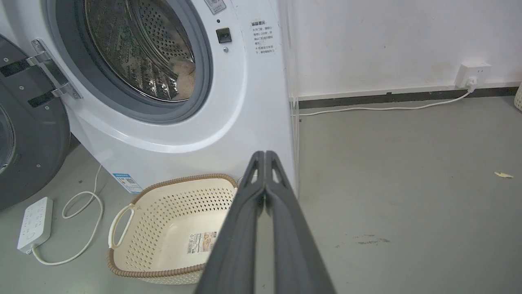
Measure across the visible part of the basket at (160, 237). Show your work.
True size ≈ 24.8 cm
Edge pixels: (143, 279), (186, 177)
Size in the image = √((186 − 143)² + (279 − 177)²) = 111 px
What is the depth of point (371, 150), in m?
0.708
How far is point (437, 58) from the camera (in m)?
0.727
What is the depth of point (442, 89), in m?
0.781
